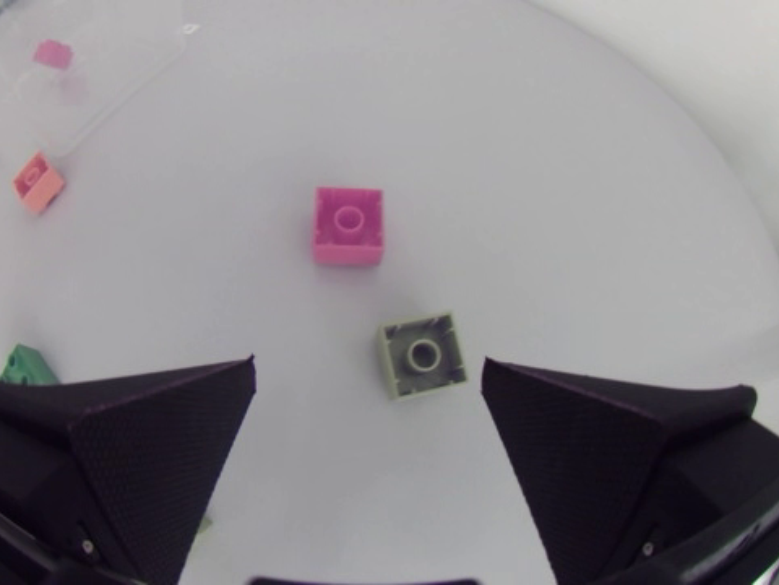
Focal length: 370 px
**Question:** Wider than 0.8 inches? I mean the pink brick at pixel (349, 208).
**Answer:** yes

